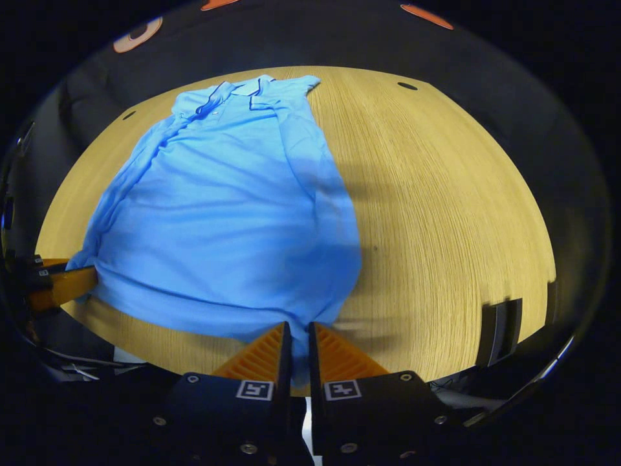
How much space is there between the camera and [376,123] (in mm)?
233

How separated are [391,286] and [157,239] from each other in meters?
0.209

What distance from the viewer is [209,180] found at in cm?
18.5

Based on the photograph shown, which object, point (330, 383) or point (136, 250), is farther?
point (136, 250)

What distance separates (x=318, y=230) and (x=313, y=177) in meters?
0.060

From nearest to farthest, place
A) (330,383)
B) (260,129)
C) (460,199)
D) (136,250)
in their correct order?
(330,383) → (136,250) → (460,199) → (260,129)

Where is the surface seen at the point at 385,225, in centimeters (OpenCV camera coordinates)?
(6.3, -0.7, 16.6)

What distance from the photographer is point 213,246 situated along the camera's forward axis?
0.155 metres

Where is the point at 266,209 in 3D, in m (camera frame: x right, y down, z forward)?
(-0.037, -0.023, 0.170)

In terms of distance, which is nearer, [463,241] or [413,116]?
[463,241]

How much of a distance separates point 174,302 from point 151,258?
0.053m

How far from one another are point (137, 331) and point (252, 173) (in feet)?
0.696

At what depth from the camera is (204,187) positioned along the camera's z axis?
0.181 m

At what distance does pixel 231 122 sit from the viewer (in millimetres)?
232

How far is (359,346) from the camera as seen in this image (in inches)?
5.01

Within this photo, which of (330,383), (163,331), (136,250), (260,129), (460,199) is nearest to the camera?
(330,383)

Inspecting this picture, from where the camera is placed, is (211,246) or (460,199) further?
(460,199)

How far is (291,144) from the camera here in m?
0.203

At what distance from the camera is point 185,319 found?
127mm

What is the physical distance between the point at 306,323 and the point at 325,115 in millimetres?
277

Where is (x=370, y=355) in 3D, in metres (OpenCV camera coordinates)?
(0.046, 0.102, 0.123)

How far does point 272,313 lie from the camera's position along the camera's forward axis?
0.133 m

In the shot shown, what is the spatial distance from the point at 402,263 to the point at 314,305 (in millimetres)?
78
